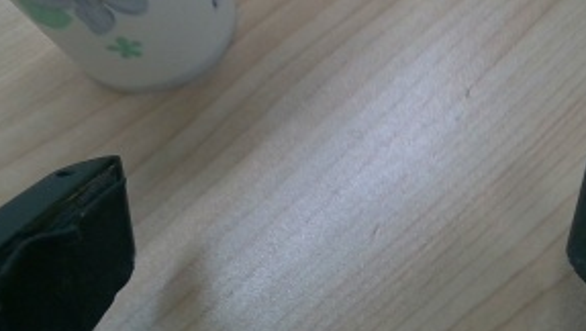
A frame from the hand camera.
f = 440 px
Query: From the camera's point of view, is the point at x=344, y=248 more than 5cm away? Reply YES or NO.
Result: YES.
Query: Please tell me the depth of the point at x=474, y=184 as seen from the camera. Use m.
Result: 0.113m, roughly.
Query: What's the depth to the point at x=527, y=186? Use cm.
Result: Close to 11.1cm.
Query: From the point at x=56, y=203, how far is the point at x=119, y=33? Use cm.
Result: The distance is about 5.7cm.
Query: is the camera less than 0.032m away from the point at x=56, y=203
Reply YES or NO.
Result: NO.
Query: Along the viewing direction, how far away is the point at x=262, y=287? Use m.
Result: The camera is 0.108m from the point at x=262, y=287.
